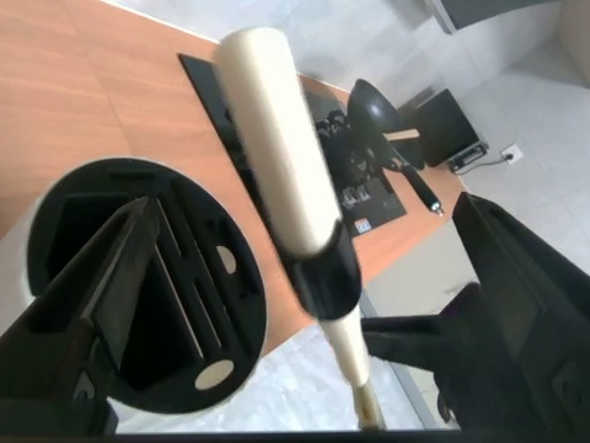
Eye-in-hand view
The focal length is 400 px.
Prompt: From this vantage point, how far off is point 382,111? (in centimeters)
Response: 102.3 cm

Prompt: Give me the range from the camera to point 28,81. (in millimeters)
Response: 420 mm

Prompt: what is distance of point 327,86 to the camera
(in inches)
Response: 48.4 in

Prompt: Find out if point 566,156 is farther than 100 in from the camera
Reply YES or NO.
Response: NO

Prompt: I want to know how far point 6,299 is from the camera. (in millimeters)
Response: 161 mm

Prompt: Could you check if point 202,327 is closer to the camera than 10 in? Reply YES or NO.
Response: YES

